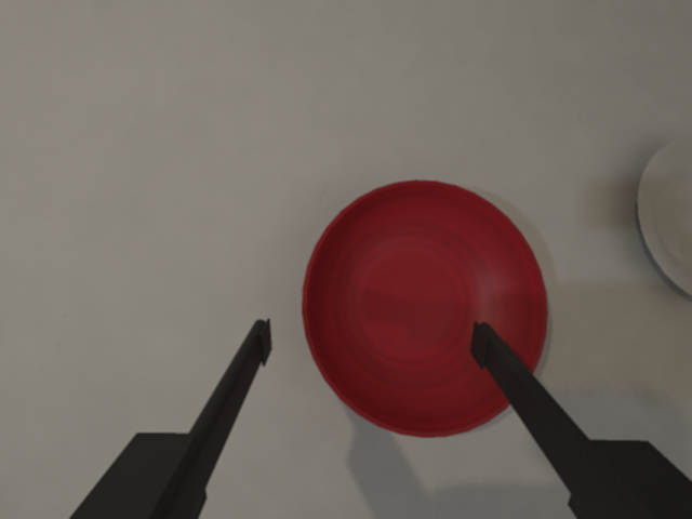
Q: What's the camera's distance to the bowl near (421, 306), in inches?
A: It's roughly 9.1 in from the lens.
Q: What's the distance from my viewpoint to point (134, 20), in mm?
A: Point (134, 20) sits about 241 mm away.
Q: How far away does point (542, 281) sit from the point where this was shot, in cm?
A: 20.6 cm or so.
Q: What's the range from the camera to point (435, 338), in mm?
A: Depth: 229 mm.
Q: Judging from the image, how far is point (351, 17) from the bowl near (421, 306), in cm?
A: Somewhere around 25.0 cm.
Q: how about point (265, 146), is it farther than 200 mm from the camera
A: Yes
